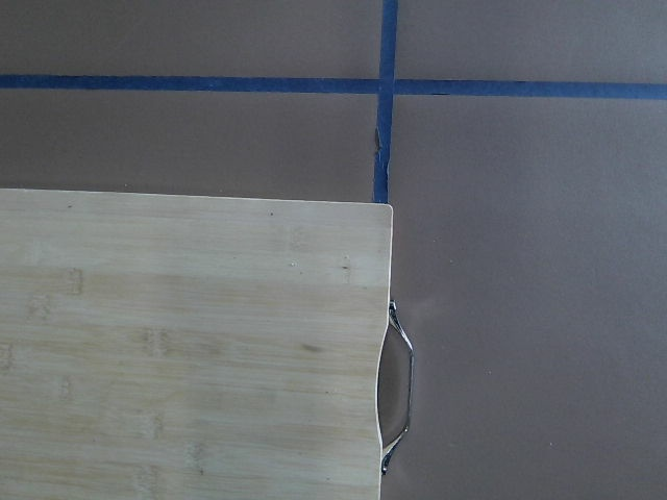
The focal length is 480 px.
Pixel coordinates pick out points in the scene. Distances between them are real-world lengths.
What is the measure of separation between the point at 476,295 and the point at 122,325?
0.813ft

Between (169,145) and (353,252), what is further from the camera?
(169,145)

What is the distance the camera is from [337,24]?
340mm

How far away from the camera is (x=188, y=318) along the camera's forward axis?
1.100ft

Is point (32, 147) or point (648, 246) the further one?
point (32, 147)

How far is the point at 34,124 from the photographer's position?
0.36m

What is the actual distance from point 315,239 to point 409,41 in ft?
0.50

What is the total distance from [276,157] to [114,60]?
14.1cm

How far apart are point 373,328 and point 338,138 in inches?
5.32

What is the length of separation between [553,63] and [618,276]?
0.15 m

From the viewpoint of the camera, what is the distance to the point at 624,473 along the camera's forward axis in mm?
324

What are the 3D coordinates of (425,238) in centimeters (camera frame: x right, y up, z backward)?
(6.3, 0.7, -33.4)

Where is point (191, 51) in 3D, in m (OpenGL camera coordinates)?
(-0.104, 0.142, -0.348)

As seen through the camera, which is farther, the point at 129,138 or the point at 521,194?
the point at 129,138

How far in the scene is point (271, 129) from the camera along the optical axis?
343mm

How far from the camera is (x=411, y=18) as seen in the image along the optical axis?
33.5 cm

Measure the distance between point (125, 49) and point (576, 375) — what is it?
39.4 cm

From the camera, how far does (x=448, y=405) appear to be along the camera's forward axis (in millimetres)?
333

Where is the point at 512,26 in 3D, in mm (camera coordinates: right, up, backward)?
(122, 152, -330)

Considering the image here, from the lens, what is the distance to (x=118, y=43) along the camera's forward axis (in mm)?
352

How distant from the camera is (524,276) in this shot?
330 millimetres
